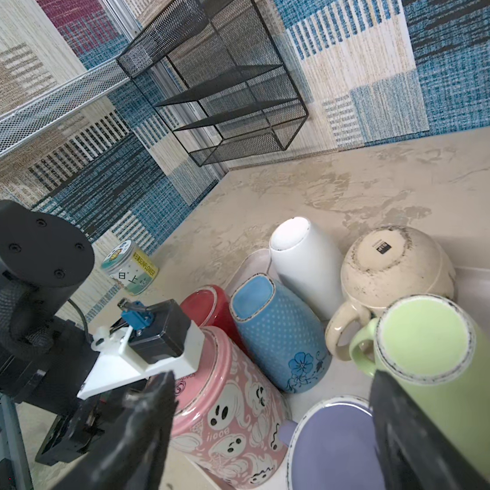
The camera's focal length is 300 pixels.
What's the approach distance from the fingertips to the blue dotted mug at (280, 328)? Use m. A rough figure will do.
Along the tool axis, the blue dotted mug at (280, 328) sits beyond the tool tip by 0.15 m.
Determine the displacement, expressed in the gripper frame, that brings the fingertips to the pink mug at (232, 413). Use m. A rough figure will do.
Measured from the fingertips in the gripper frame, the pink mug at (232, 413) lies 0.03 m to the left, 0.15 m down and 0.09 m forward.
Fingertips to the pale green mug at (431, 344): how far? Use m. A rough figure will do.
The pale green mug at (431, 344) is located 0.13 m from the end effector's fingertips.
